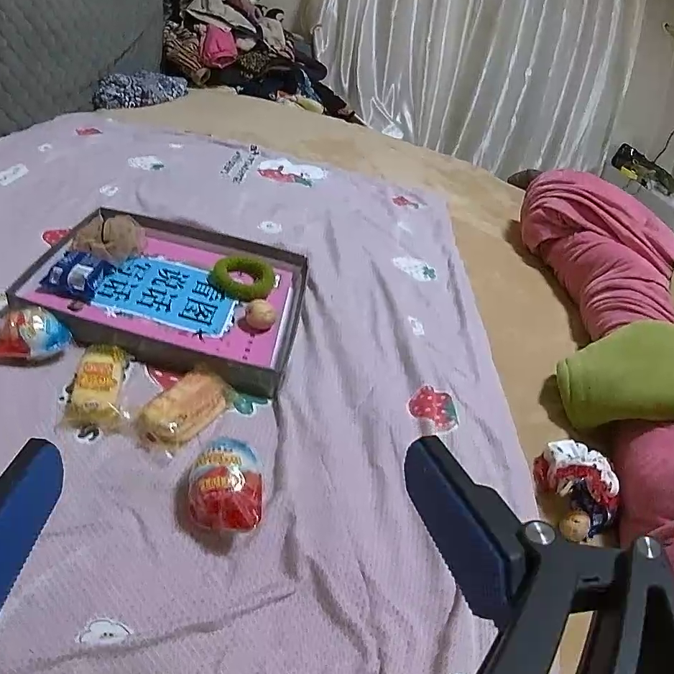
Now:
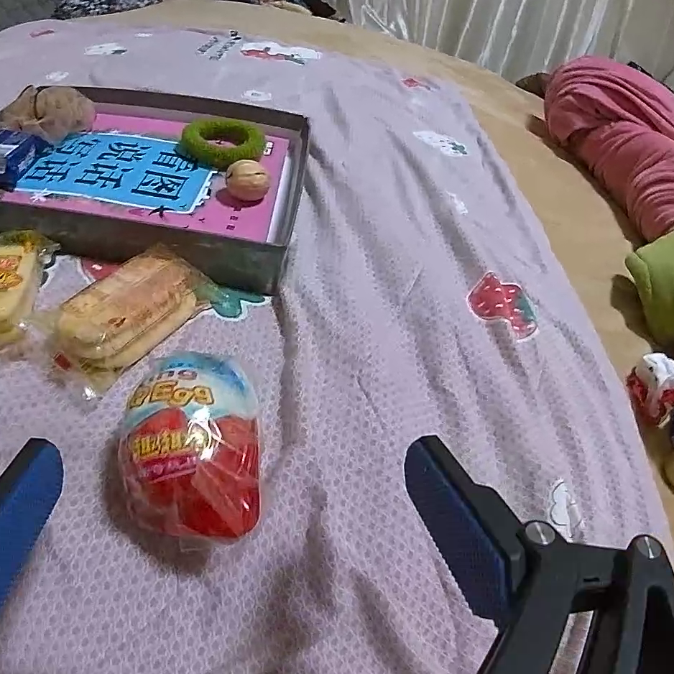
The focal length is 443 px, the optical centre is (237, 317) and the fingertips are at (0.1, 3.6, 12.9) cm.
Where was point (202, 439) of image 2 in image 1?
[235, 481]
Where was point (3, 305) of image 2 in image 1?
[109, 400]
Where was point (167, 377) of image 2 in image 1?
[217, 451]
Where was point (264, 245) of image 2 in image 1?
[268, 369]
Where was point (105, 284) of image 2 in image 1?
[173, 392]
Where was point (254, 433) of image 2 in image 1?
[259, 481]
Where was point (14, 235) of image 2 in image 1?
[104, 348]
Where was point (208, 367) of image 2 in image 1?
[237, 446]
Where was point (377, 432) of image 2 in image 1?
[329, 489]
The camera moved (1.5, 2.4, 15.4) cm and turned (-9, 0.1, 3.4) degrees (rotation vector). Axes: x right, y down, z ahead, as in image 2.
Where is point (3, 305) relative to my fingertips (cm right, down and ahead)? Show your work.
In image 1: (109, 400)
Lens distortion: too large to triangulate
Depth ~ 20.0 cm
Right of the camera ~ -11.7 cm
Down from the camera ~ -0.6 cm
From the fingertips = (right, down, depth) - fingertips = (-11.7, -0.6, 20.0) - (0.1, 3.6, 12.9) = (-11.8, -4.2, 7.1) cm
Would the fingertips close on that exact spot? no
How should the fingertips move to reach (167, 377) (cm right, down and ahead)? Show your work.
In image 1: (217, 451)
Lens distortion: small
With the camera's turn undone = (217, 451) rotated by (9, -0.1, -3.4) degrees = (223, 379)
Shift in x = 223 - 167 = 56 px
Pixels from centre = 223 - 237 = -14 px
Depth = (focal length * move right - pixels from centre * move ahead) / shift = (443 * 1.5 - (-14) * 15.4) / 56 = (664.5 - (-215.6)) / 56 = 880.1 / 56 = 15.7 cm
Right of the camera = (x - centre x) * depth / focal length = (167 - 237) * 15.7 / 443 = -2.5 cm
Down from the camera = (y - centre y) * depth / focal length = (377 - 317) * 15.7 / 443 = 2.1 cm
From the fingertips = (right, down, depth) - fingertips = (-2.5, 2.1, 15.7) - (0.1, 3.6, 12.9) = (-2.6, -1.5, 2.8) cm
Would the fingertips close on that exact spot? no
